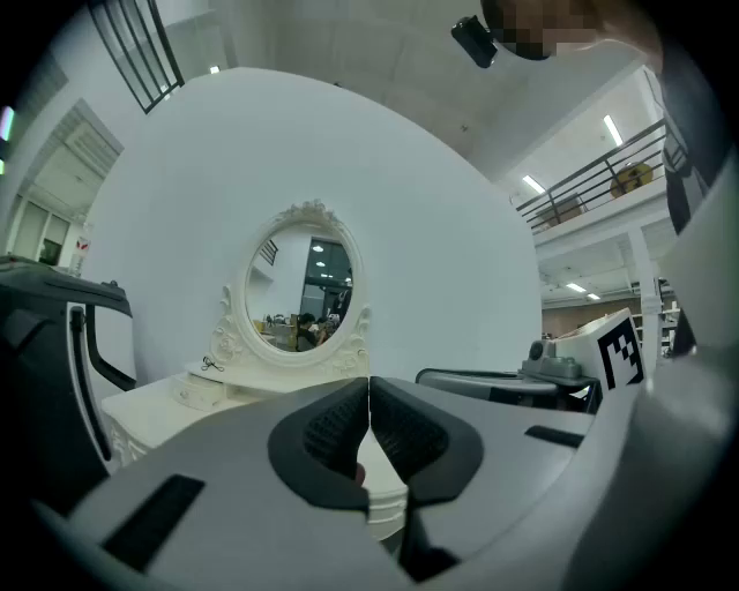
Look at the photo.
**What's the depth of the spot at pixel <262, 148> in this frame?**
about 73.6 centimeters

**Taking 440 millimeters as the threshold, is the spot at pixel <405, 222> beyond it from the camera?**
yep

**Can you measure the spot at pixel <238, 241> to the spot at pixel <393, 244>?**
about 70.1 centimeters

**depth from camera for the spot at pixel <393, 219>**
about 81.9 centimeters

